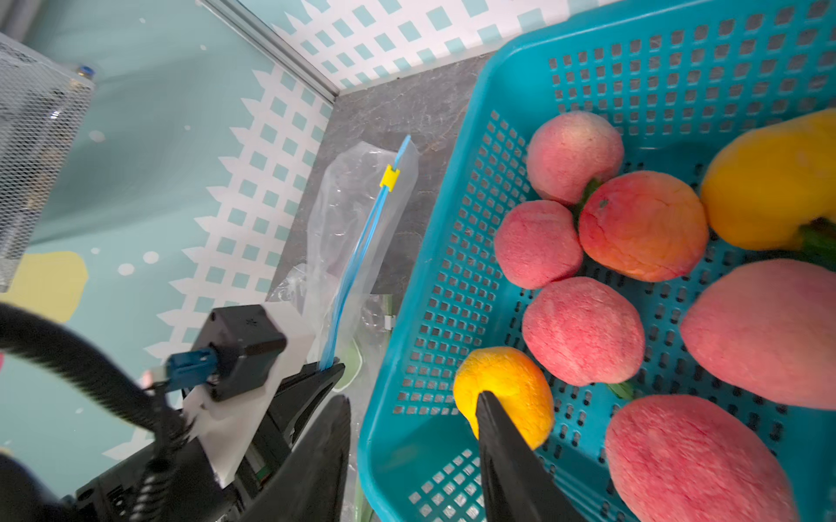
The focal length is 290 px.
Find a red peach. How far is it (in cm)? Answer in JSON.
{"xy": [535, 242], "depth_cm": 22.3}
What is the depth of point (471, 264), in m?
0.26
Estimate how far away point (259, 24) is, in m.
0.57
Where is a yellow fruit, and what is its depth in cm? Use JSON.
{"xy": [497, 370], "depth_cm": 21.8}
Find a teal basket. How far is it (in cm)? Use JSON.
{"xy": [698, 71], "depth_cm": 19.0}
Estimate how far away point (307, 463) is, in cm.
7.0
